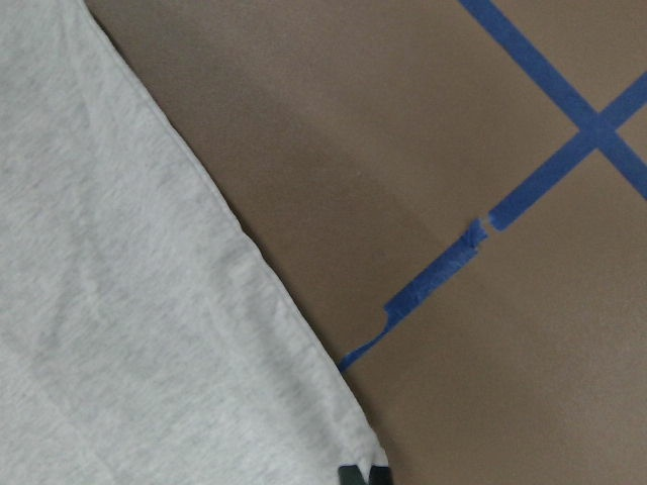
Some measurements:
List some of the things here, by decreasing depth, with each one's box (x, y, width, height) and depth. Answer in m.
light gray cloth: [0, 0, 386, 485]; 0.214 m
blue tape: [338, 220, 149, 152]; 0.204 m
blue tape: [459, 0, 138, 128]; 0.202 m
blue tape: [597, 129, 50, 70]; 0.199 m
blue tape: [489, 73, 158, 158]; 0.198 m

